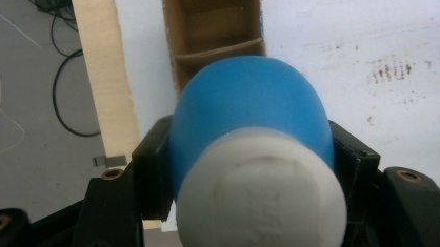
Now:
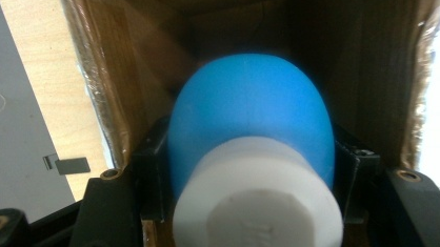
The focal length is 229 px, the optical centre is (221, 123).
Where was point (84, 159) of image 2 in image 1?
[124, 156]
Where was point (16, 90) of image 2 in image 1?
[34, 124]
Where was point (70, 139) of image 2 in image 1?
[116, 142]
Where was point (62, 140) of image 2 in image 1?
[111, 143]
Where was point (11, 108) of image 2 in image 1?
[27, 140]
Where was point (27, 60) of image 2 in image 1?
[96, 93]
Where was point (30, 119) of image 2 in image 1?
[43, 149]
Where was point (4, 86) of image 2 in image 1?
[25, 120]
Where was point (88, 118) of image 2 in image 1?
[130, 128]
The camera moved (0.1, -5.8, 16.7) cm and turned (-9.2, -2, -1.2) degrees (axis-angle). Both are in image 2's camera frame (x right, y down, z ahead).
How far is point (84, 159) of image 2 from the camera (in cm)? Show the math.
In image 1: (124, 156)
Lens distortion: small
Without the rotation = (124, 156) rotated by (9.2, 2, 1.2) degrees = (134, 117)
Parallax in x = 134 − 84 = 50 px
Pixels from centre = 134 − 221 = -87 px
Depth = (focal length × move right − pixels from centre × move ahead) ÷ parallax = (229 × 0.1 − (-87) × 16.7) ÷ 50 = (22.9 − (-1452.9)) ÷ 50 = 1475.8 ÷ 50 = 29.5 cm
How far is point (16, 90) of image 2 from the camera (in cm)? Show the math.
In image 1: (34, 124)
Lens distortion: small
Without the rotation = (34, 124) rotated by (9.2, 2, 1.2) degrees = (45, 84)
Parallax in x = 45 − 16 = 29 px
Pixels from centre = 45 − 221 = -176 px
Depth = (focal length × move right − pixels from centre × move ahead) ÷ parallax = (229 × 0.1 − (-176) × 16.7) ÷ 29 = (22.9 − (-2939.2)) ÷ 29 = 2962.1 ÷ 29 = 102.1 cm
